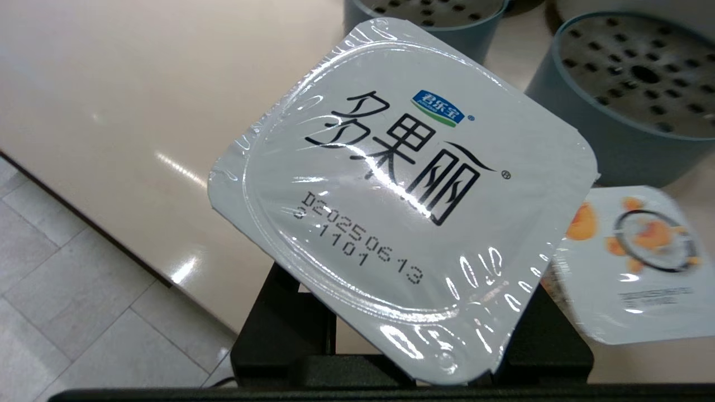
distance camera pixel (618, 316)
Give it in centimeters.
Pixel (618, 316) sits about 14 cm away.

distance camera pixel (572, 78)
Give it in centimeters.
Pixel (572, 78) sits about 25 cm away.

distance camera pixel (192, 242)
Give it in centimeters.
Pixel (192, 242) sits about 22 cm away.

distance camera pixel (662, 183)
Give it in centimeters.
Pixel (662, 183) sits about 25 cm away.

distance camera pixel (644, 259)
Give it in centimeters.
Pixel (644, 259) sits about 16 cm away.

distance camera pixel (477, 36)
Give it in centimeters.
Pixel (477, 36) sits about 27 cm away.

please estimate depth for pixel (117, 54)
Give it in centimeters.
It's 31 cm away.

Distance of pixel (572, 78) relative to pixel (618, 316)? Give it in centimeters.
The distance is about 17 cm.

